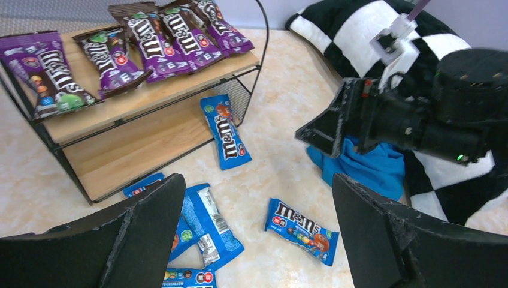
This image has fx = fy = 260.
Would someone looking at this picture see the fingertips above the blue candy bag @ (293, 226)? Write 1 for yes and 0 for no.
1.
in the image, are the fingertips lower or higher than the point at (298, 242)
Higher.
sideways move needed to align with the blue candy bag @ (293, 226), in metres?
Right by 0.059 m.
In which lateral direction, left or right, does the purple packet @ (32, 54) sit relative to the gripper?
Left.
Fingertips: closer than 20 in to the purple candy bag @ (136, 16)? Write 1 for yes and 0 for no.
1
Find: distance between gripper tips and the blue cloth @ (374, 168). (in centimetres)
41.8 cm.
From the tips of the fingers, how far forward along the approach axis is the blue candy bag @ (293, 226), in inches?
3.6 in.
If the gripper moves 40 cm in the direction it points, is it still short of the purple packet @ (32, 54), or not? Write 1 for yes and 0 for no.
0
